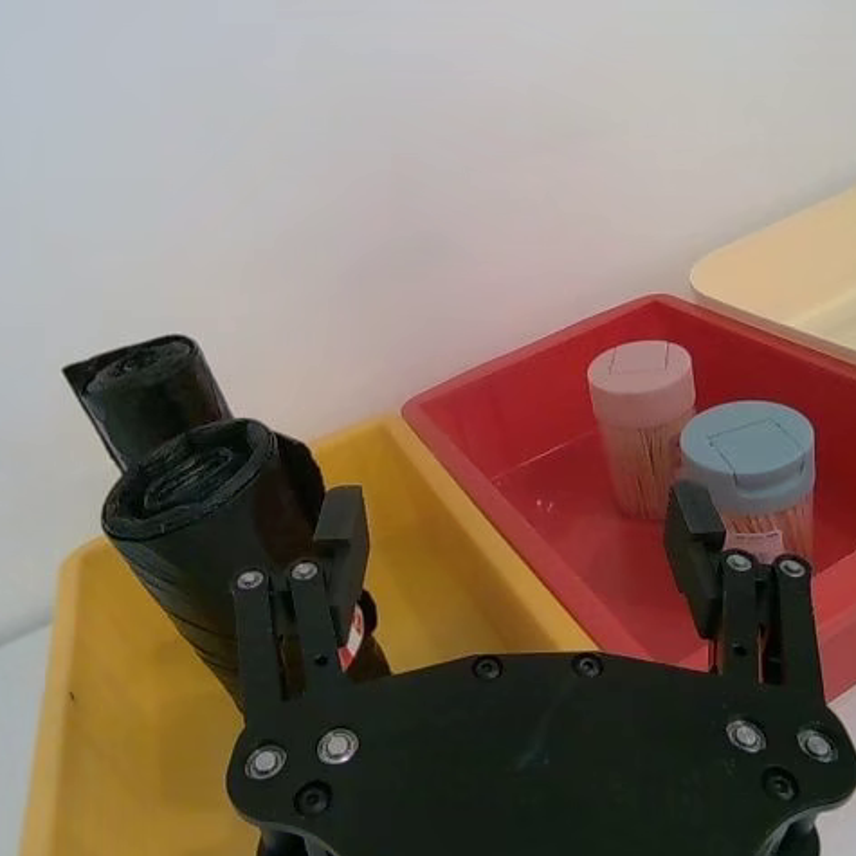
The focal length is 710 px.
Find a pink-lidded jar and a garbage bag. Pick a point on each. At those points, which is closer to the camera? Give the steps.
Pink-lidded jar: at (637, 424), depth ≈ 32.3 cm
Garbage bag: at (200, 523), depth ≈ 17.0 cm
Comparison: 17.0 < 32.3
Closer: garbage bag
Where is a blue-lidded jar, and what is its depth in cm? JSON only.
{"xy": [745, 471], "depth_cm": 25.0}
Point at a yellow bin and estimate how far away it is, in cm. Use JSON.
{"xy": [63, 723], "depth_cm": 25.1}
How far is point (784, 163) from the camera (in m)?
0.505
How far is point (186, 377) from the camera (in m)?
0.234
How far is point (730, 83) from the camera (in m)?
0.462
